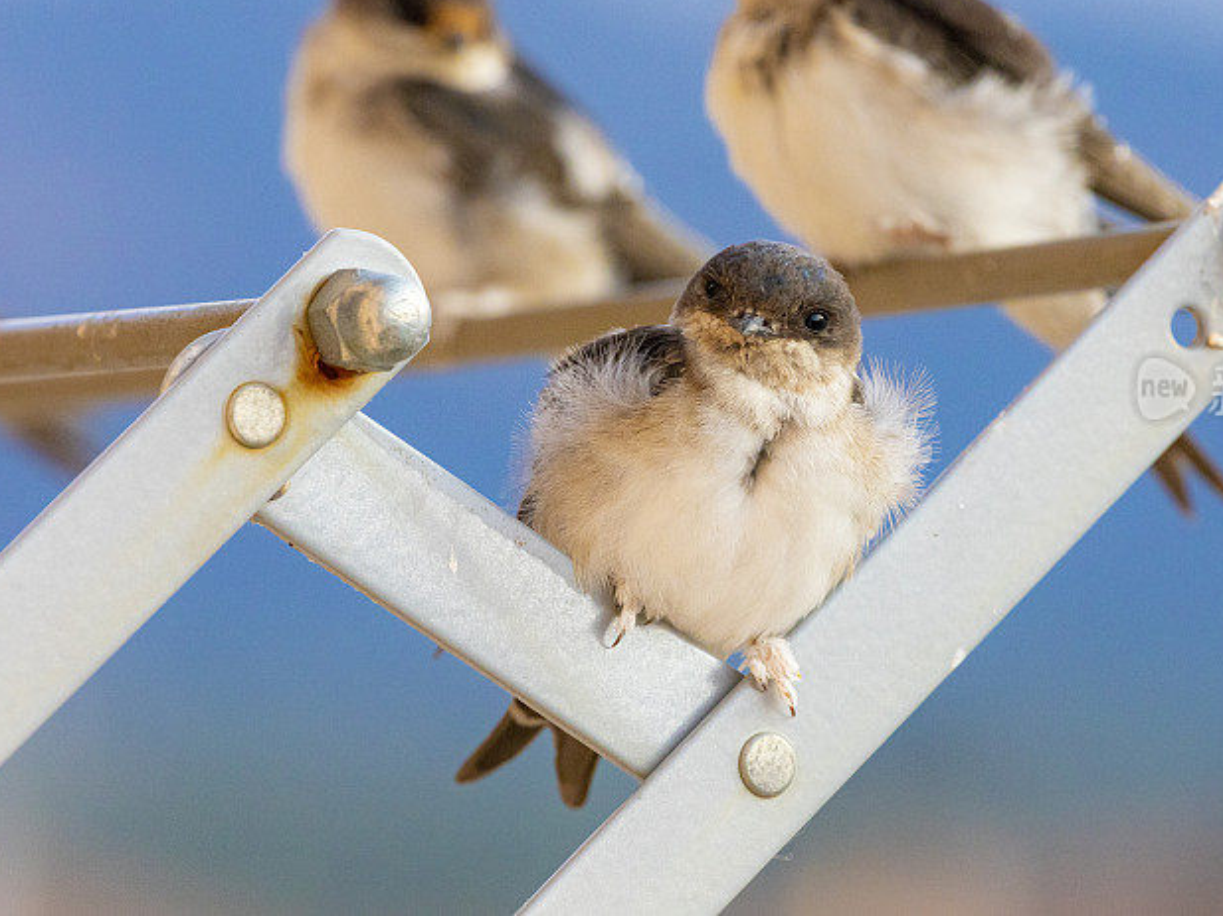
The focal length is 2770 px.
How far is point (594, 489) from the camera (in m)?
0.405
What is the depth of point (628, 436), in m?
0.408
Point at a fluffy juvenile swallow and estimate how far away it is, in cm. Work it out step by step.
Pixel: (719, 467)
Edge pixels: (466, 780), (842, 277)
Size in pixels = √((842 - 466)² + (780 - 277)²) = 628 px
True size ≈ 9.3 cm
Depth = focal length × true size / size in pixels = 2770 × 9.3 / 628 = 41.0 cm
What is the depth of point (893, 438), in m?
0.431
